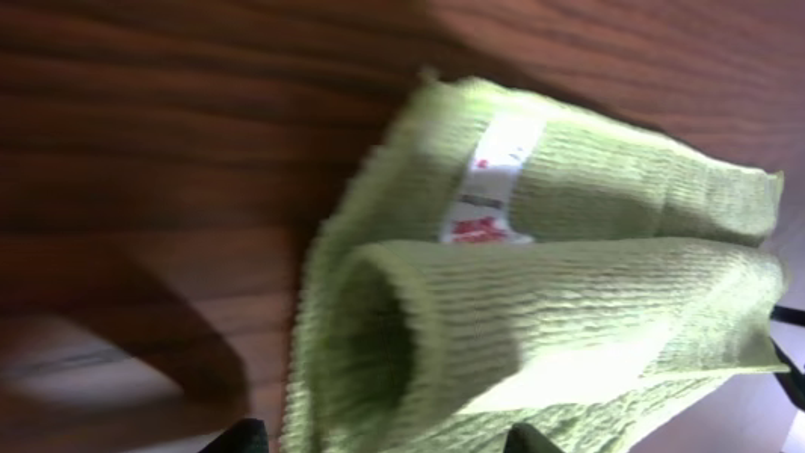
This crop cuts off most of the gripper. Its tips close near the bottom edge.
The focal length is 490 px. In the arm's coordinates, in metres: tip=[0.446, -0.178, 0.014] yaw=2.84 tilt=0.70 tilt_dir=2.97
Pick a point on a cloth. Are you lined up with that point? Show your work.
Cloth: pixel (574, 332)
Spot straight below the gripper: (373, 443)
Error right in the image ≈ 0.048 m
Error up in the image ≈ 0.014 m
Image right, in the arm's axes = (cos(yaw), sin(yaw)) = (cos(2.84), sin(2.84)) = (-0.955, 0.297)
Image up, in the arm's axes = (-sin(yaw), cos(yaw)) = (-0.297, -0.955)
Move = error right · image right + error up · image up = 0.048 · (-0.955, 0.297) + 0.014 · (-0.297, -0.955) = (-0.050, 0.001) m
New position = tip + move = (0.446, -0.178) + (-0.050, 0.001) = (0.396, -0.177) m
Distance to move = √((-0.050)² + 0.001²) = 0.050 m
Lined up (within 0.02 m)? 0.050 ≥ 0.02, so no
